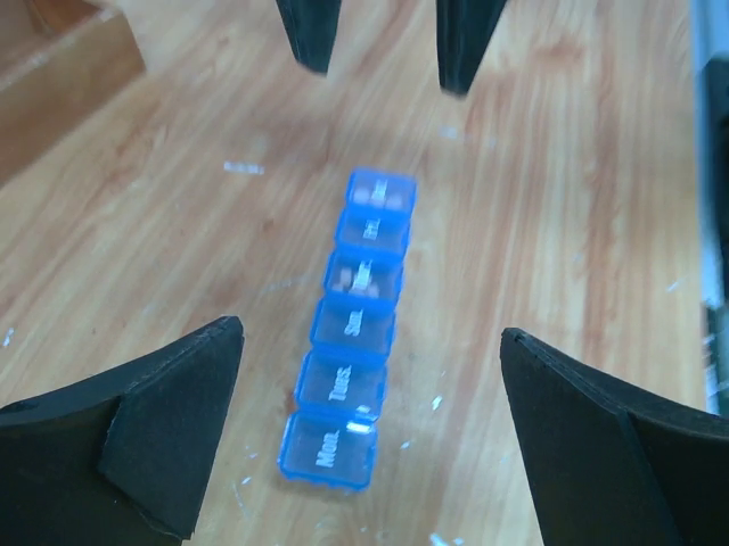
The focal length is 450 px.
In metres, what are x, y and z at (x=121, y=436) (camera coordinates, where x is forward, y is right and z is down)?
(0.080, -0.045, 0.029)

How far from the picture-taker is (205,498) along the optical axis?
0.633 ft

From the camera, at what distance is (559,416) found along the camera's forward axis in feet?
0.328

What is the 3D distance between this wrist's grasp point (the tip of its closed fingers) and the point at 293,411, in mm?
87

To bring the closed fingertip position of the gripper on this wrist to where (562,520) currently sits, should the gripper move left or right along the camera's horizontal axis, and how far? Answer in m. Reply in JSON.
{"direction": "right", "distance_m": 0.043}

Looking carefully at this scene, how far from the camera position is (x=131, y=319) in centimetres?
23.0

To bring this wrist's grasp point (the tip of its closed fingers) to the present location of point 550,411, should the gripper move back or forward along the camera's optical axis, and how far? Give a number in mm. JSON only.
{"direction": "back", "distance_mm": 44}

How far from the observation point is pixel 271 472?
7.88 inches

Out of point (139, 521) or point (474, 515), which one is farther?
point (474, 515)

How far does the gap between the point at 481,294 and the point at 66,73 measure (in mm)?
282

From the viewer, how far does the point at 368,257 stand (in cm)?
23.3

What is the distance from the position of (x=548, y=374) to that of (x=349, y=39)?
33.8 cm

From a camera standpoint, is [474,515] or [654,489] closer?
[654,489]

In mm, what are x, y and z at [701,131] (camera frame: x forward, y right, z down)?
(335, 251, -111)

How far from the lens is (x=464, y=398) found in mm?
223

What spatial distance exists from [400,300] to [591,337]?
0.108 m

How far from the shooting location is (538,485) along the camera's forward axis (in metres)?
0.112

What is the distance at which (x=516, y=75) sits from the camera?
13.83 inches

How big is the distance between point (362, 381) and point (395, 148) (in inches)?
6.70

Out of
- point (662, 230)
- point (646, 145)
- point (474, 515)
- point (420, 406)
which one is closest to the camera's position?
point (474, 515)

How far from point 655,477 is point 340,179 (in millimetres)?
247

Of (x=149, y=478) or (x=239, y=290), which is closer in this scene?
(x=149, y=478)

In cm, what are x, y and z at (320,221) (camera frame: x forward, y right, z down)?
(26.9, -3.1, -3.4)

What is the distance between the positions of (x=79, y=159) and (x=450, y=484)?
0.289 metres

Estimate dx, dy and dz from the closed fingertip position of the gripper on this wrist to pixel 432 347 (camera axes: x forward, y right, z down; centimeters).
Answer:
(8.6, 3.3, 1.9)

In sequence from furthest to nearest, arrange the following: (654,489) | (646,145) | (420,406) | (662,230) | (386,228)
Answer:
(646,145) → (662,230) → (386,228) → (420,406) → (654,489)

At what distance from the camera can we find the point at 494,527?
0.196 meters
